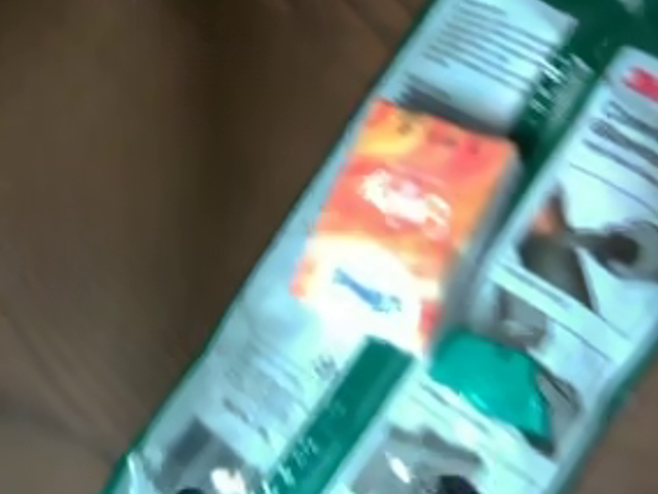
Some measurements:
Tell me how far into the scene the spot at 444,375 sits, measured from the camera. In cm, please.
The depth is 25.2 cm.
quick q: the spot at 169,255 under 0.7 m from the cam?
Yes
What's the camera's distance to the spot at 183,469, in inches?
It's about 10.6 in away.
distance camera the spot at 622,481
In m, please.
Roughly 0.246 m.
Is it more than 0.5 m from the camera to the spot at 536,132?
No
